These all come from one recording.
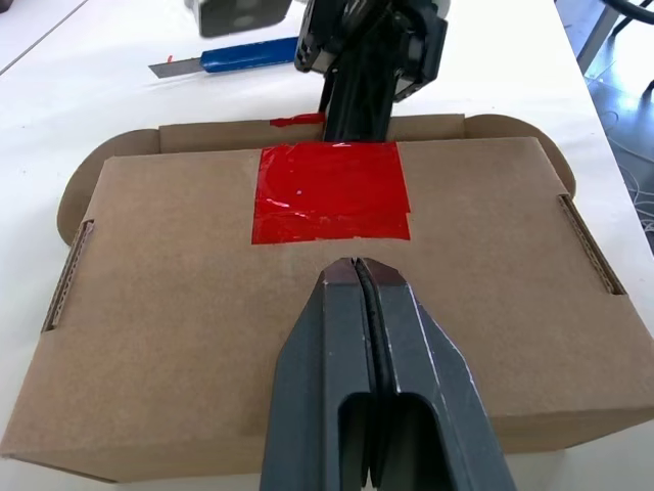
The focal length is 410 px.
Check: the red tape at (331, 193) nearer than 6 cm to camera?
no
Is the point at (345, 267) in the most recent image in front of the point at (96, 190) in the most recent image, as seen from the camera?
yes
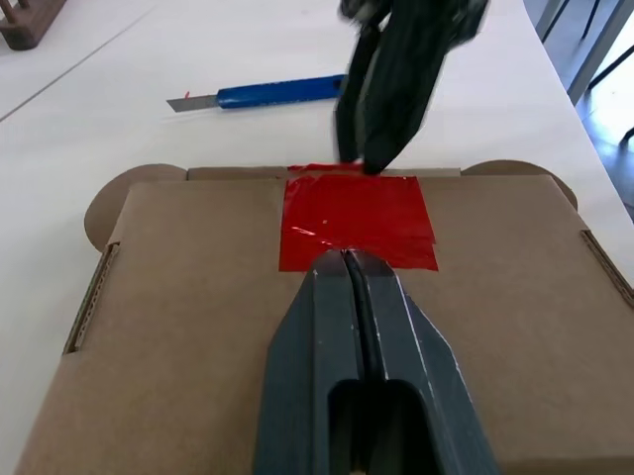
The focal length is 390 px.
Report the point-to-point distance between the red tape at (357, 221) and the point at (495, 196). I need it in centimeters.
5.1 cm
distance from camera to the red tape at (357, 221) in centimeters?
12.0 cm
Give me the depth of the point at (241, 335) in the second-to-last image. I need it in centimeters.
9.6 cm
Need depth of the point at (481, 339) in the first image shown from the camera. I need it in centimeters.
9.6 cm
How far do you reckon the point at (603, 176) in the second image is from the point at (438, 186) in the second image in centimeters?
18.1 cm
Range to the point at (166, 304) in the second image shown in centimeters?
10.2 cm
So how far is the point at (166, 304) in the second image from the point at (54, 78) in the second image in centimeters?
31.8 cm
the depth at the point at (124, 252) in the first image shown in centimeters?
11.3 cm
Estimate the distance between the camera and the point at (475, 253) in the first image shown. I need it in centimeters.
11.2 cm
